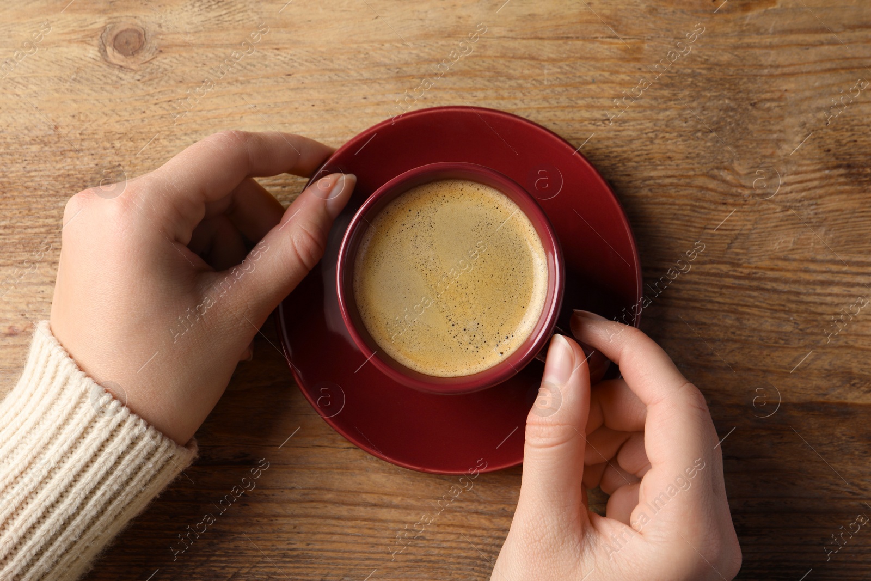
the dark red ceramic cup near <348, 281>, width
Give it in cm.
Approximately 8.3 centimeters.
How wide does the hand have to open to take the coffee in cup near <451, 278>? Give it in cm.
Approximately 7.5 centimeters.
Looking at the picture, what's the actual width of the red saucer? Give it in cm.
Approximately 14.6 centimeters.
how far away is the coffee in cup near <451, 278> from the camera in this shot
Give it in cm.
Approximately 26.3 centimeters.
